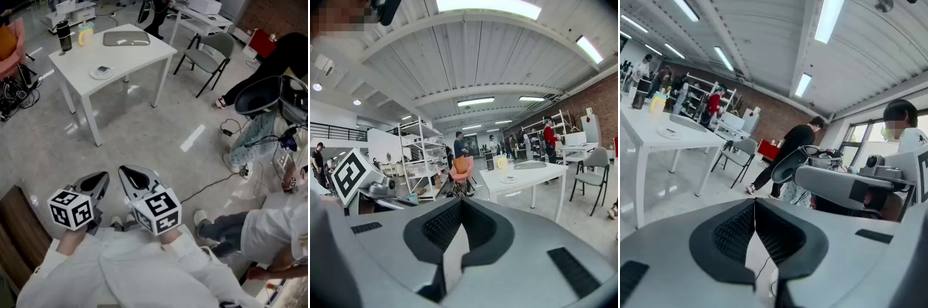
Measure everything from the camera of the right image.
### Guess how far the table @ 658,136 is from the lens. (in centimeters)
38.9 cm

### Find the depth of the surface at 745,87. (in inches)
141.0 in

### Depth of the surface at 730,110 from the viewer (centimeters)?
356.5 cm

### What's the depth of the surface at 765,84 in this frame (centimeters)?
358.0 cm

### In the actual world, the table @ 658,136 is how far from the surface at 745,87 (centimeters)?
397.5 cm

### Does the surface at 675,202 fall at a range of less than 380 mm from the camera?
nope

